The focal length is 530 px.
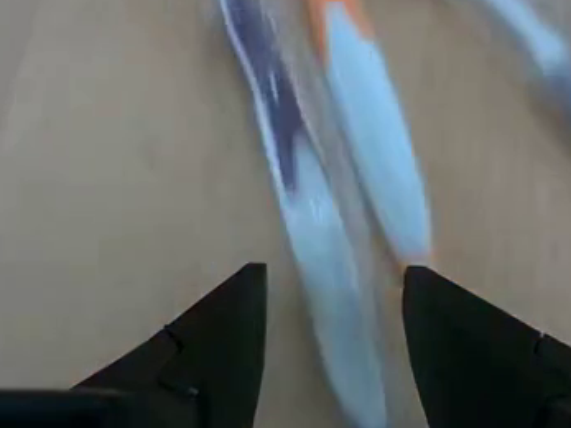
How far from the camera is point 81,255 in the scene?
116mm

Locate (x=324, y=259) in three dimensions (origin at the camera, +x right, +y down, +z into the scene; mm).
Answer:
(9, 10, 122)

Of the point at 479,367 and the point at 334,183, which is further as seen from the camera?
the point at 334,183

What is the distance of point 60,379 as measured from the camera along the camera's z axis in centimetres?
11.1

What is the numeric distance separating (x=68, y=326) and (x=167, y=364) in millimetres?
57

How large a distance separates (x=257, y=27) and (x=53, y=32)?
4.9 centimetres

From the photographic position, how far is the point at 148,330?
11.5 centimetres

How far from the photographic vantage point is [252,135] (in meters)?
0.126

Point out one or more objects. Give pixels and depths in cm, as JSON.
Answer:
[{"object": "purple handle", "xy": [305, 206], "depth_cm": 12.3}]

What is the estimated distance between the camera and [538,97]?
0.448ft

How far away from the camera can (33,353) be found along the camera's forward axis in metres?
0.111

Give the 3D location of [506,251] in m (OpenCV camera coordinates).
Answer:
(0.053, 0.009, 0.127)

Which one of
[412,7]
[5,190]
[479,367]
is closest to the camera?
[479,367]

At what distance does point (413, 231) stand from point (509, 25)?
0.208ft

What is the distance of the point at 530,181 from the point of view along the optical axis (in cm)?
13.2

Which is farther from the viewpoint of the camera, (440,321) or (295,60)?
(295,60)

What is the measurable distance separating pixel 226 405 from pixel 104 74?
0.087 metres

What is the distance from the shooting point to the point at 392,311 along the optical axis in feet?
0.398
